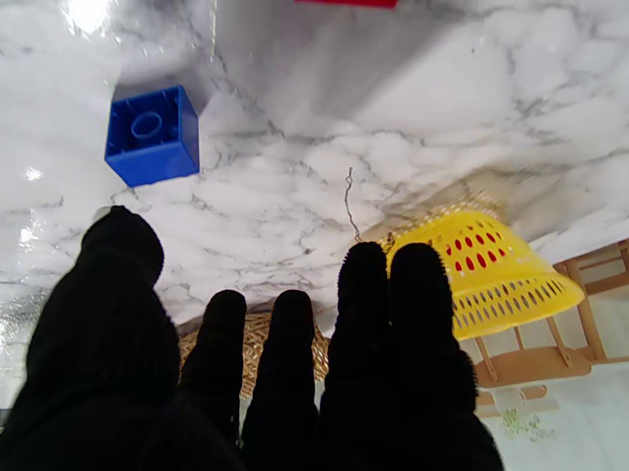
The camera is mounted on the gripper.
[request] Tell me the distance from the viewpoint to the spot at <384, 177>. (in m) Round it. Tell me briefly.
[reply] The spot at <384, 177> is at a depth of 0.23 m.
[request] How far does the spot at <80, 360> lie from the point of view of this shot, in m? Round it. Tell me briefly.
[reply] Looking through the camera, the spot at <80, 360> is about 0.06 m away.
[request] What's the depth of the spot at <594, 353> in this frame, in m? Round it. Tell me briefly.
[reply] The camera is separated from the spot at <594, 353> by 0.64 m.
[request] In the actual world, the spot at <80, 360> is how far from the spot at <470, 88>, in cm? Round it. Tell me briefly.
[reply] The Euclidean distance from the spot at <80, 360> to the spot at <470, 88> measures 19 cm.
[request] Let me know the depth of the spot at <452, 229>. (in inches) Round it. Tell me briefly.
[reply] The range from the camera to the spot at <452, 229> is 10 in.
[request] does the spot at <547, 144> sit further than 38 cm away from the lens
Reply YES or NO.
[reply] NO.
